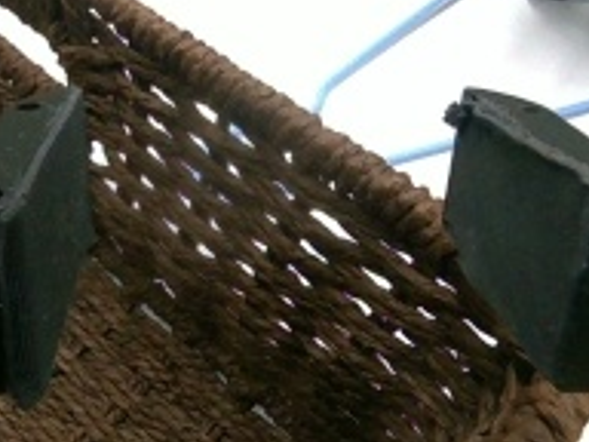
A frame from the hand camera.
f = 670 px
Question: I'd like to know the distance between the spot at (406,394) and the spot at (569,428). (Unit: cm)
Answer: I'd say 5.7 cm.

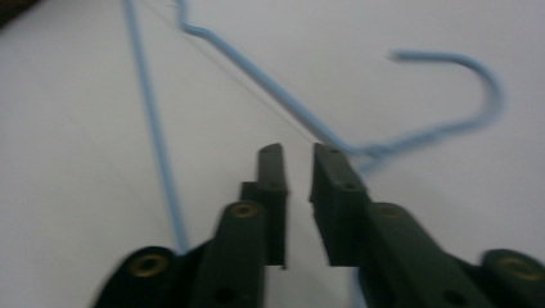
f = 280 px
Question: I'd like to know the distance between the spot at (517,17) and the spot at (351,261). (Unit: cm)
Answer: I'd say 20.2 cm.

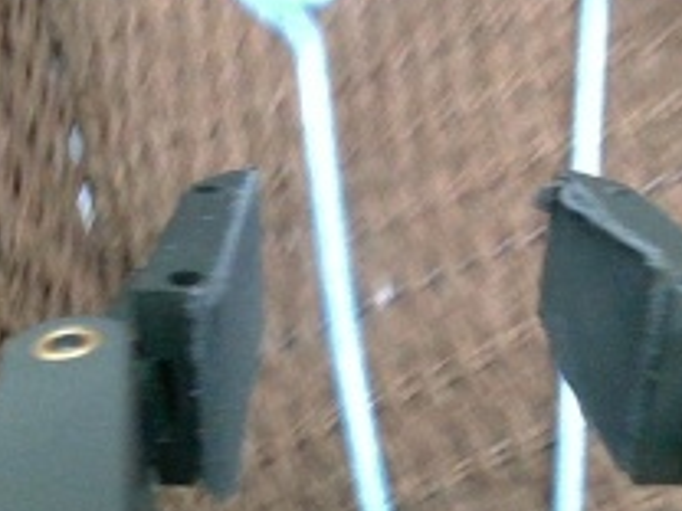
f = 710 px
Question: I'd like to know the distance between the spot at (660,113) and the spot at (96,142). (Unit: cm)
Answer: I'd say 17.6 cm.

